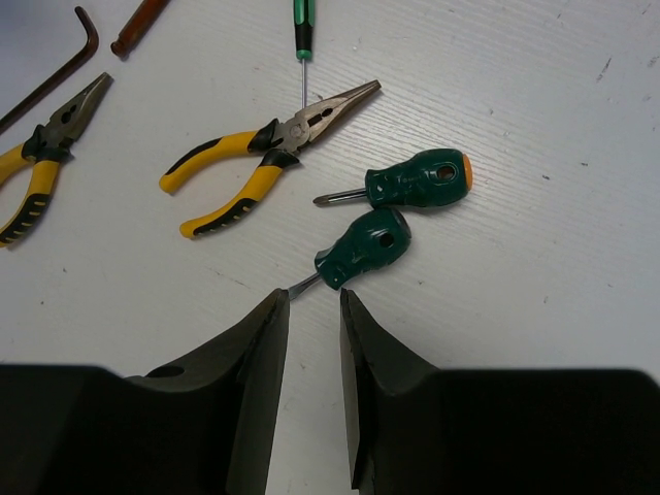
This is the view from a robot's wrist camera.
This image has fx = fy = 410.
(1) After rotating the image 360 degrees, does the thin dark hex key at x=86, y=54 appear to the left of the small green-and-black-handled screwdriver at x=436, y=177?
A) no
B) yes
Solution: B
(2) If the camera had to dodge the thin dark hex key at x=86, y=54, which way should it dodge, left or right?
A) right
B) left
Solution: A
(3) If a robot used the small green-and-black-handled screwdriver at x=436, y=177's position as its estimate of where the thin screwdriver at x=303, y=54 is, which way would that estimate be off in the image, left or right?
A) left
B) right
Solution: B
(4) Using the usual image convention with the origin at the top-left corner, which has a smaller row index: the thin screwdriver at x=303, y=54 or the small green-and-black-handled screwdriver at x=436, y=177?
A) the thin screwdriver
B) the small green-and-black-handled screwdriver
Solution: A
